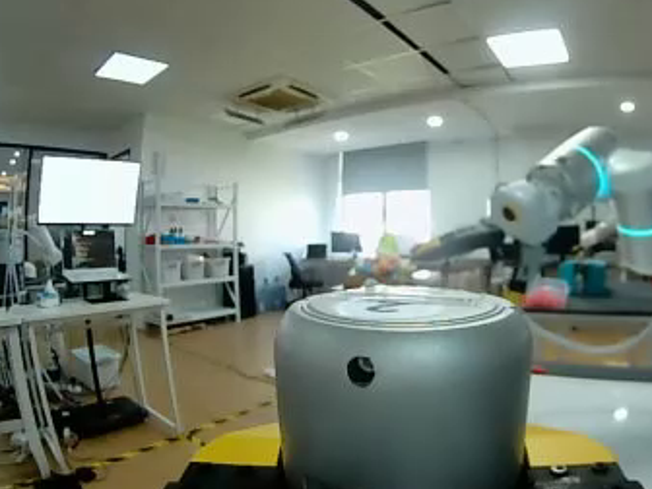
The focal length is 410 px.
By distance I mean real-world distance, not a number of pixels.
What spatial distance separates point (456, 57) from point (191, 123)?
3.420m

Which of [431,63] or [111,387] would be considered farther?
[431,63]

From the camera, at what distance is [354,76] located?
12.624 feet

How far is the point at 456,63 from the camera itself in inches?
131.53

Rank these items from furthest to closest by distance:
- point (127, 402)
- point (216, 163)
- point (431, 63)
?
point (216, 163) → point (431, 63) → point (127, 402)

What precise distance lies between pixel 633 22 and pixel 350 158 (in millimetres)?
4239

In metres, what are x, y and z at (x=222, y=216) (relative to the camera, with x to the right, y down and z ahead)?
(-1.396, -0.370, 5.373)

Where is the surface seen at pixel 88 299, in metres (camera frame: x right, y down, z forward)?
(-1.272, 0.275, 1.899)

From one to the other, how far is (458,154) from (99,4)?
434.3 centimetres

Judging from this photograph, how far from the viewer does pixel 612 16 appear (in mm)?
2062

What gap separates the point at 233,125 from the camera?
540.8 cm

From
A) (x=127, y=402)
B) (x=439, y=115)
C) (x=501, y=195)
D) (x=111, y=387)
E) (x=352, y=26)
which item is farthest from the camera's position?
(x=439, y=115)

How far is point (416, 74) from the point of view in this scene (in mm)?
3709

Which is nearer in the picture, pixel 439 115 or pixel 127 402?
pixel 127 402

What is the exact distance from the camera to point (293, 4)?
2513 mm

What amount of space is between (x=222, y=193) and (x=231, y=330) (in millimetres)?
1846

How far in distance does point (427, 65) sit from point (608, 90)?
1.818 m

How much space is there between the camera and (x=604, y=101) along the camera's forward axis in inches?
132.76

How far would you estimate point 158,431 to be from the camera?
2.006 meters

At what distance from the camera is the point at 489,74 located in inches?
137.74

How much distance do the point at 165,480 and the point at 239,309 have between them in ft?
12.503

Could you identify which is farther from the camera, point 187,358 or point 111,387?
point 187,358

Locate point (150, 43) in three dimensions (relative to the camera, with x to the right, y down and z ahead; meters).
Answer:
(-1.546, -1.637, 2.931)
